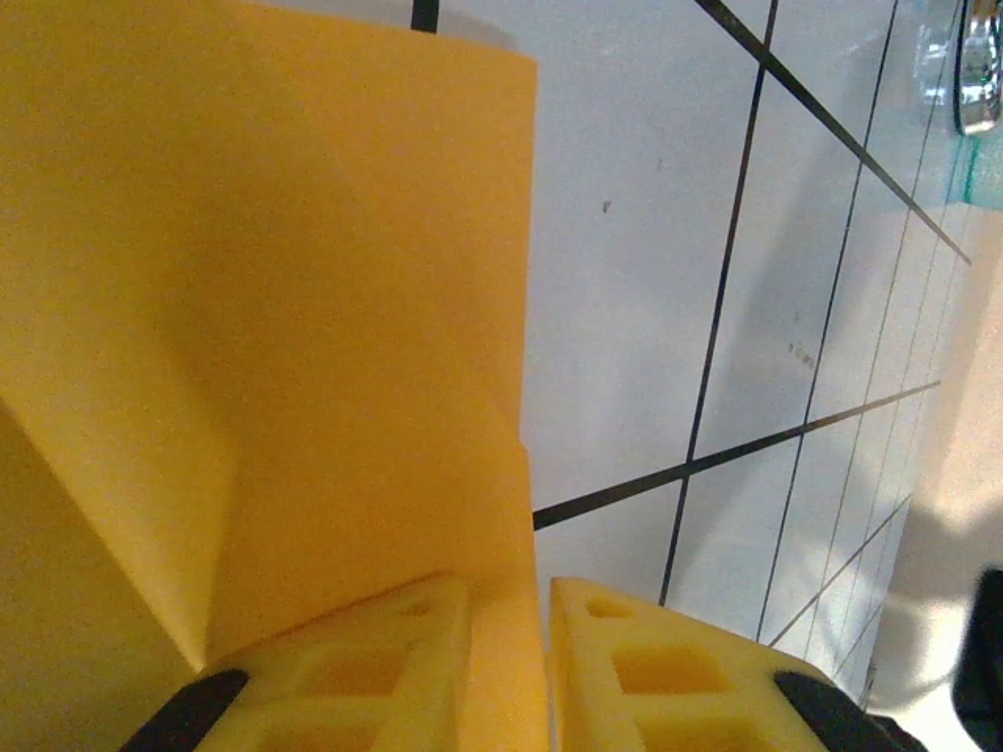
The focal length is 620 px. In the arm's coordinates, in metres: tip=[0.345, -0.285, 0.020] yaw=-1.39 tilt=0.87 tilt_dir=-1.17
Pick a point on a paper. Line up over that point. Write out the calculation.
Paper: pixel (267, 314)
Spot straight below the gripper: (493, 597)
Gap right in the picture: about -0.030 m
Gap up in the picture: about 0.048 m
Picture right, in the arm's axes = (cos(yaw), sin(yaw)) = (cos(-1.39), sin(-1.39)) = (0.180, -0.984)
Picture up, in the arm's axes = (-sin(yaw), cos(yaw)) = (0.984, 0.180)
Move = gap right * picture right + gap up * picture up = -0.030 * (0.180, -0.984) + 0.048 * (0.984, 0.180) = (0.042, 0.038) m
New position = tip + move = (0.345, -0.285) + (0.042, 0.038) = (0.387, -0.247) m
Distance to move = sqrt(0.042^2 + 0.038^2) = 0.057 m
Lined up before moving (within 0.02 m)? 0.057 >= 0.02, so no
